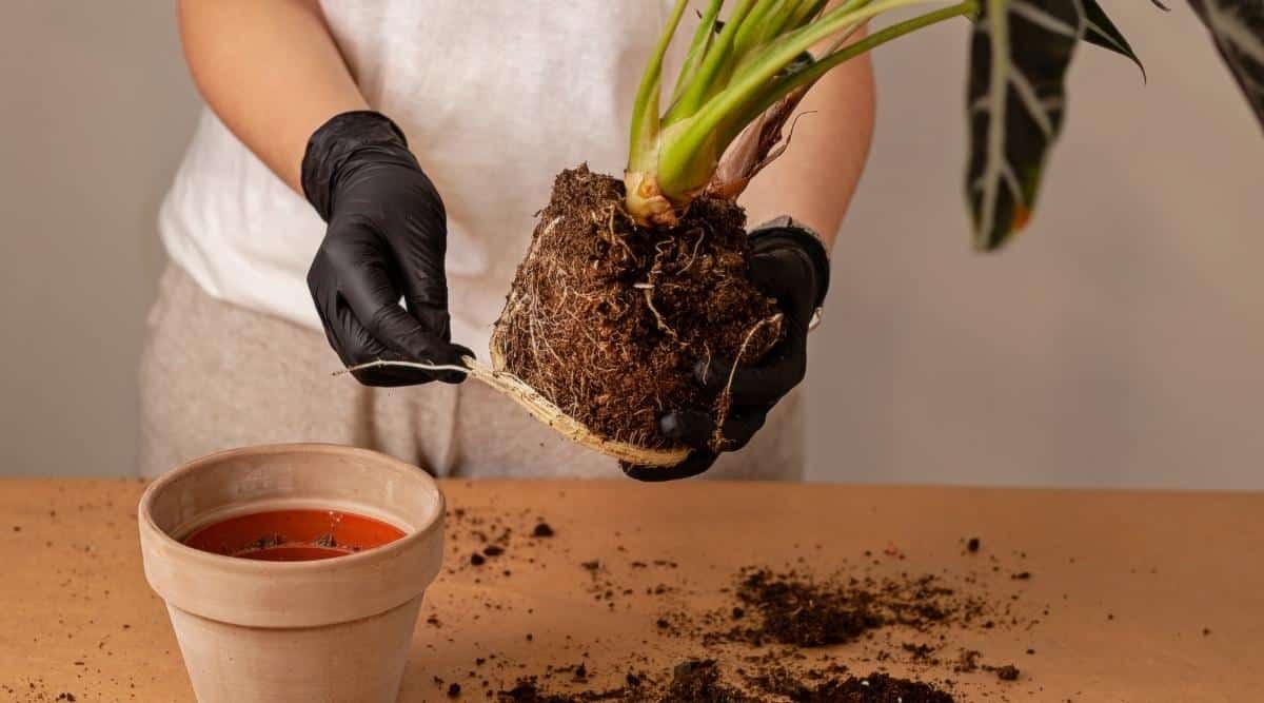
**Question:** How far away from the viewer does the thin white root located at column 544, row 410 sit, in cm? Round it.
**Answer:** 107 cm

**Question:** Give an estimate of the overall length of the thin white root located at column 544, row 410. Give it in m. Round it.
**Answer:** 0.19 m

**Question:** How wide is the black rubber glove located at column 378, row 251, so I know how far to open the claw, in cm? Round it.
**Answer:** 8 cm

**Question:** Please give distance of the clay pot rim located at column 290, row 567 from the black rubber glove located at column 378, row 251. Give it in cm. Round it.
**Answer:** 22 cm

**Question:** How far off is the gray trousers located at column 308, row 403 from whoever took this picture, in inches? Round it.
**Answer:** 56 in

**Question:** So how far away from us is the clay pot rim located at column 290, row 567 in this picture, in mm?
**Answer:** 959 mm

